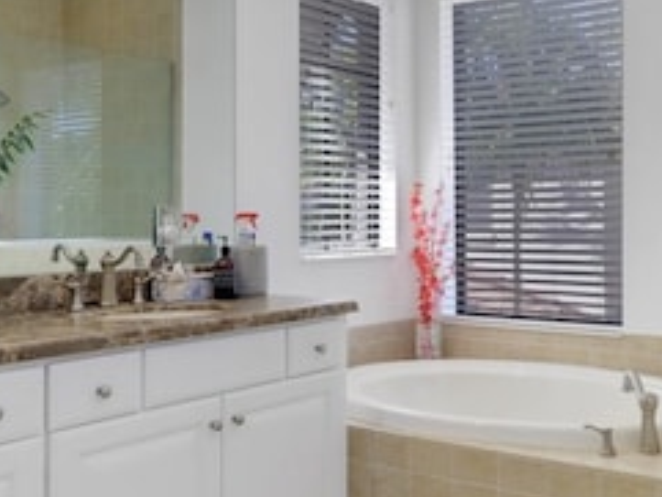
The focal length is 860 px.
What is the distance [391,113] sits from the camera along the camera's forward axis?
375 cm

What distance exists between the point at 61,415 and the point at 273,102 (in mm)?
1618

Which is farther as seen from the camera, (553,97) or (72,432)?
(553,97)

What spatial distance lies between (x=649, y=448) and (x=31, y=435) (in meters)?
1.56

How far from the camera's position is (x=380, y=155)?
373cm

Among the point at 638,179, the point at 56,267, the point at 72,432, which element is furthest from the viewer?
the point at 638,179

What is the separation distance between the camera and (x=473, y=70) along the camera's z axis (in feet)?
12.2

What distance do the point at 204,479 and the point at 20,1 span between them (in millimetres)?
1421

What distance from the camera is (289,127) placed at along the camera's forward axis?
10.8 ft

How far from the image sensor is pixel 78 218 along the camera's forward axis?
2704mm

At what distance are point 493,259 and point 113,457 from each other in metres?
2.07

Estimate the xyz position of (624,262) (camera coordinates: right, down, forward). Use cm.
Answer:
(116, 5, 326)

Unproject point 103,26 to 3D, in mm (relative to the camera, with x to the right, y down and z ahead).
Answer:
(-670, -670, 2758)

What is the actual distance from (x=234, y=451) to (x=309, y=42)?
1744 mm

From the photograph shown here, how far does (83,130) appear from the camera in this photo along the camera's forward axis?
2727 mm

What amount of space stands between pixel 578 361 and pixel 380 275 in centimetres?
90

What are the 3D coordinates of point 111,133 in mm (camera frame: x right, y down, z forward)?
(-658, -352, 2797)

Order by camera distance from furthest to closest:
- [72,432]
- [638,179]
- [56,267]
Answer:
[638,179] → [56,267] → [72,432]

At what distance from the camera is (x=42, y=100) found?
2625 mm

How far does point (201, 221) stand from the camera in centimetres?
301

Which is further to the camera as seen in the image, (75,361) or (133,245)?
(133,245)

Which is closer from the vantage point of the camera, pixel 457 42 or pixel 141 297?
pixel 141 297

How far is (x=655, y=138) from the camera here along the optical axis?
3.19m
